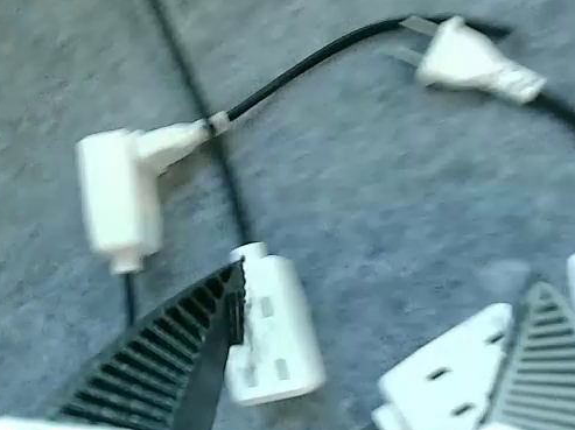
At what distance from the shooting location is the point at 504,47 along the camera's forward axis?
22.4cm

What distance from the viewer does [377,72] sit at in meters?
0.239

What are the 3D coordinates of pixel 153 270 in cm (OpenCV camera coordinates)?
(-6.2, 2.6, 24.4)

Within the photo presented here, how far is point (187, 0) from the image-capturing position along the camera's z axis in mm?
286

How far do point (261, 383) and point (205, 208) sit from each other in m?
0.087

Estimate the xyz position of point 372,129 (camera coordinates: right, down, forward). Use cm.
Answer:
(3.7, -3.7, 23.1)

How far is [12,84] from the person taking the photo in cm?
30.5

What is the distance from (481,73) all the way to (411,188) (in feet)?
0.173

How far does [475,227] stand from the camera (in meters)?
0.206

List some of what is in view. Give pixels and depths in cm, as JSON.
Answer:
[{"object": "white corded block", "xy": [273, 328], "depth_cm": 20.2}, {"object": "loose two-prong plug", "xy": [465, 57], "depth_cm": 21.9}]

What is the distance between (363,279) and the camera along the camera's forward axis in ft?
0.699

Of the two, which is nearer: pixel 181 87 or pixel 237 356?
pixel 237 356

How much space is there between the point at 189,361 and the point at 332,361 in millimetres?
118

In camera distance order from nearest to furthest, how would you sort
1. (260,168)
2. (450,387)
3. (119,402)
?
(119,402) < (450,387) < (260,168)

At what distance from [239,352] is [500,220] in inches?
4.37

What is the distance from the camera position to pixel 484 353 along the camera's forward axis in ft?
0.593

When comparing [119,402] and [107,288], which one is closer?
[119,402]

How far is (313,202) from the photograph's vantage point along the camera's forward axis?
0.753ft
